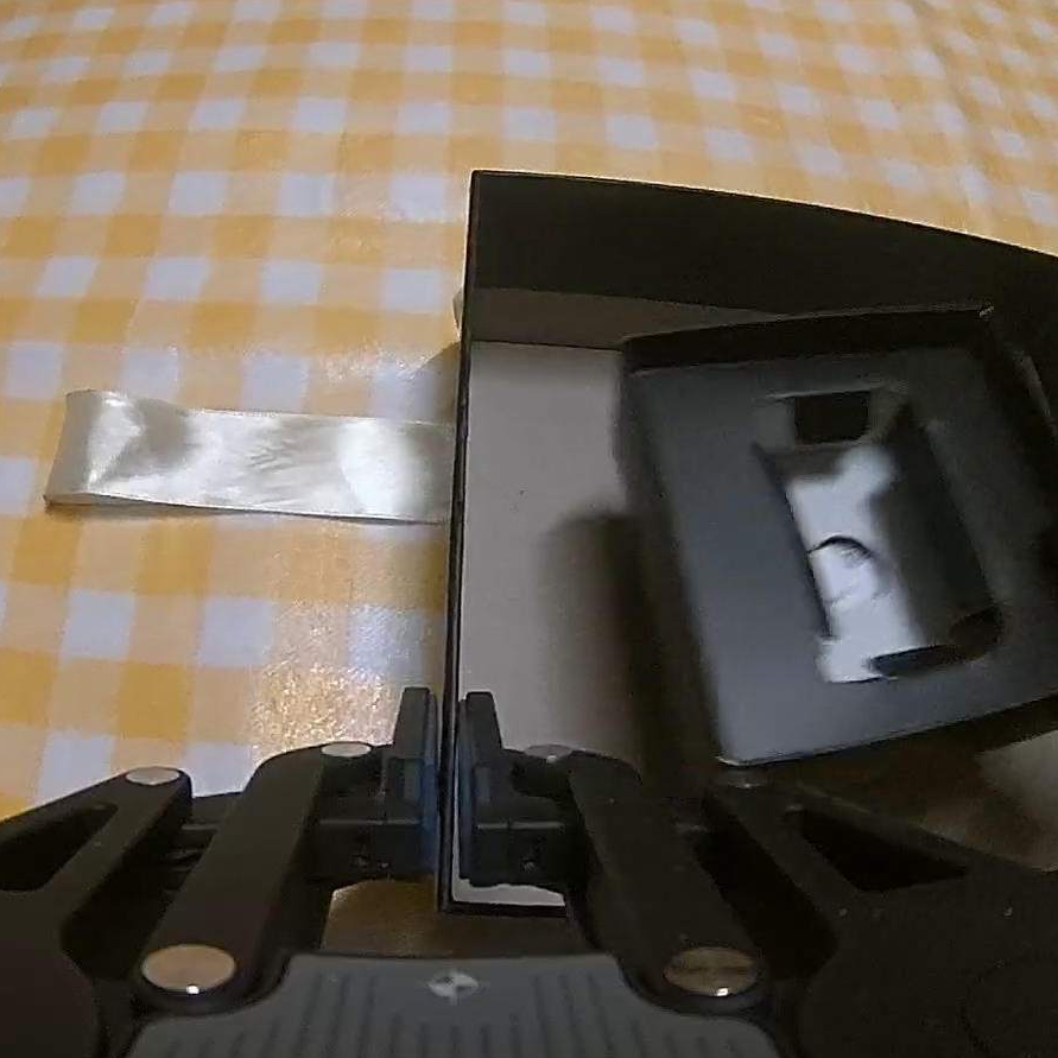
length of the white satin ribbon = 11.6 cm.
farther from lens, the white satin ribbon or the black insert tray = The white satin ribbon.
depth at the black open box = 22.8 cm.
